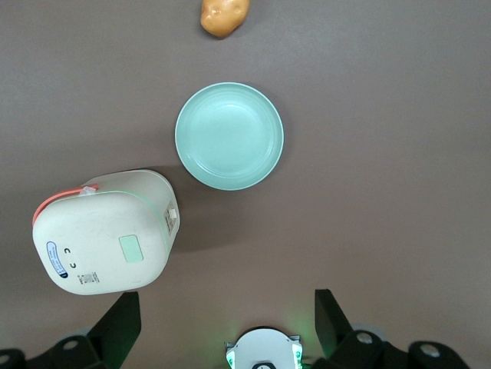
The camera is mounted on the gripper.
Please report the left/right offset of the pale green button at (128, 242) from the gripper. Measure in inches. No need to be exact. Spell it out.
=> seven inches left
From fingertips to the plate at (229, 127), what's the distance? Measure in inches. No need to be exact. Spell it out.
=> seventeen inches
remaining end effector advance to the pale green button at (128, 242)? Measure in inches. No need to be exact. Spell it out.
=> eleven inches
